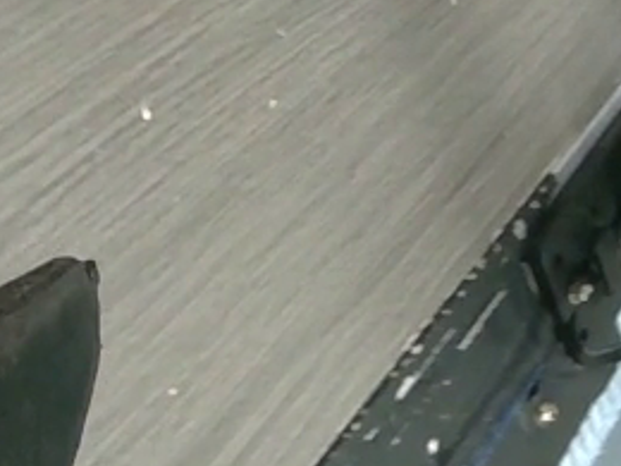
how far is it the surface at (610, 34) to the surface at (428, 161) The distance is about 16.8 centimetres.
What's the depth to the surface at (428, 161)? It's 38.5 centimetres away.
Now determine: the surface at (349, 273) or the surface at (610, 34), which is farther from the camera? The farther one is the surface at (610, 34).
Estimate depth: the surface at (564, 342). It's 45.0 centimetres away.
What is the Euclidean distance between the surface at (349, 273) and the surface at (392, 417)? Approximately 5.7 centimetres.
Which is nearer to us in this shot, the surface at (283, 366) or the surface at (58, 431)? Pretty sure it's the surface at (58, 431).
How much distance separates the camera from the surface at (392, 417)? Roughly 37.2 centimetres from the viewpoint.
